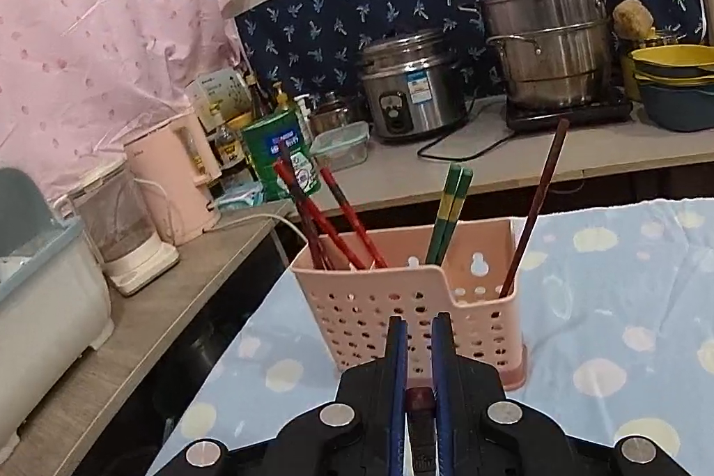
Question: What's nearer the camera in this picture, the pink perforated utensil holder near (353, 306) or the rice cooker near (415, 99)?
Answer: The pink perforated utensil holder

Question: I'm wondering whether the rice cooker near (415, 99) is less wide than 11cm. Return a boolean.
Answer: False

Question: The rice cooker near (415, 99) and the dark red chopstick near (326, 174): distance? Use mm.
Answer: About 662mm

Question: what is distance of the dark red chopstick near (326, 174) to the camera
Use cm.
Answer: About 38.7cm

